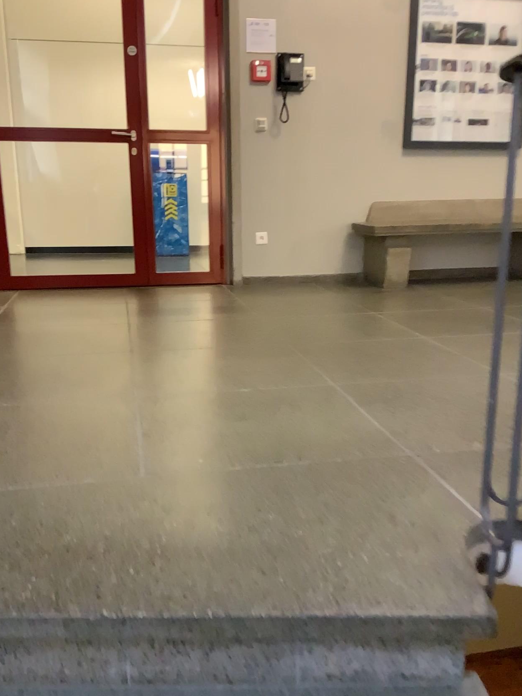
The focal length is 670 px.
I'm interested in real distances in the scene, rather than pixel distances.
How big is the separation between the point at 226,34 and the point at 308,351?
2803mm

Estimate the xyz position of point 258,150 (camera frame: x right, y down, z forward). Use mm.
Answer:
(-20, -1436, 4871)

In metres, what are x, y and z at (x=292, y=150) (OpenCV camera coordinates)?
(0.23, -1.45, 4.91)

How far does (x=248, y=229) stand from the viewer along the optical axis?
4.92m

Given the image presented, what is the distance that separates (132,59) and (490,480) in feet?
13.0

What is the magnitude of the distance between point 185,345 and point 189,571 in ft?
6.02

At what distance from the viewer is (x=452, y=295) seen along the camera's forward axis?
4387mm

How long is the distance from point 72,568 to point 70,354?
174cm

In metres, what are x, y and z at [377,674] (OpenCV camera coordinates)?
(0.21, 0.60, 1.21)

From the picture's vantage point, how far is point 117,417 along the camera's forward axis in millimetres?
2093

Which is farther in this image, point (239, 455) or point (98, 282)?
point (98, 282)

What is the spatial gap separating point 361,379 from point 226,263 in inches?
102

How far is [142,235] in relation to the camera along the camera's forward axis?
4891 mm

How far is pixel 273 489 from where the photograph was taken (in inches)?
62.9

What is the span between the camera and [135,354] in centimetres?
288

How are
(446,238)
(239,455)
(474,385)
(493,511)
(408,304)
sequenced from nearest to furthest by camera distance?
(493,511) → (239,455) → (474,385) → (408,304) → (446,238)

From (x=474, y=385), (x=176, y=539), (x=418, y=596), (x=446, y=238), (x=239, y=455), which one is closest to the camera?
(x=418, y=596)

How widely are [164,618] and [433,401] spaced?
1.36m

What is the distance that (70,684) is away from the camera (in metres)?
1.21

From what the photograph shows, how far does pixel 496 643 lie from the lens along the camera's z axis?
1.29 meters

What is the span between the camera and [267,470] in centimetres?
170

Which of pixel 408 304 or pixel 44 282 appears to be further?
pixel 44 282

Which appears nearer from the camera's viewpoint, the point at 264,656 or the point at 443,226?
the point at 264,656
